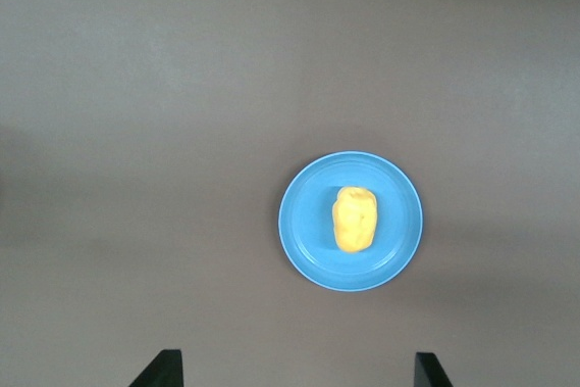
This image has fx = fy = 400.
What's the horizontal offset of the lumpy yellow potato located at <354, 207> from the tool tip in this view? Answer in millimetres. right by 47
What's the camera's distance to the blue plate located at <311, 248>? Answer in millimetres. 564
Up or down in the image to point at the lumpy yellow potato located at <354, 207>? up
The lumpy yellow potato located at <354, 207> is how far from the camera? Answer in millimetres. 506
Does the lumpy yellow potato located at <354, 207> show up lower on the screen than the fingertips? no
